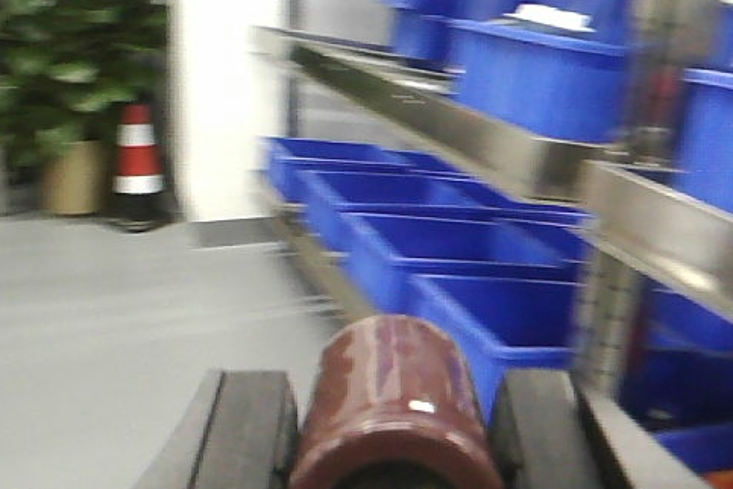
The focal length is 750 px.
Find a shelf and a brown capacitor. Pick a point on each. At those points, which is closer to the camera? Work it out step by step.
Shelf: pixel (515, 154), depth ≈ 113.7 cm
Brown capacitor: pixel (396, 463), depth ≈ 9.9 cm
Comparison: 9.9 < 113.7
Closer: brown capacitor
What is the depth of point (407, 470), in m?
0.100
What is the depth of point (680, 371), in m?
1.368
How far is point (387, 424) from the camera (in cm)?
9.9
